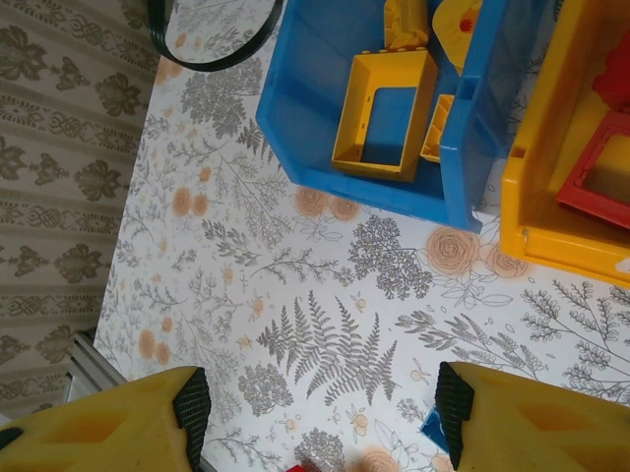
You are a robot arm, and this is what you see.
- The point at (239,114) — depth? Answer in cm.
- 45.9cm
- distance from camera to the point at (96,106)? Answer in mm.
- 591mm
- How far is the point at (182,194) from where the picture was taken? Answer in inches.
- 20.1in
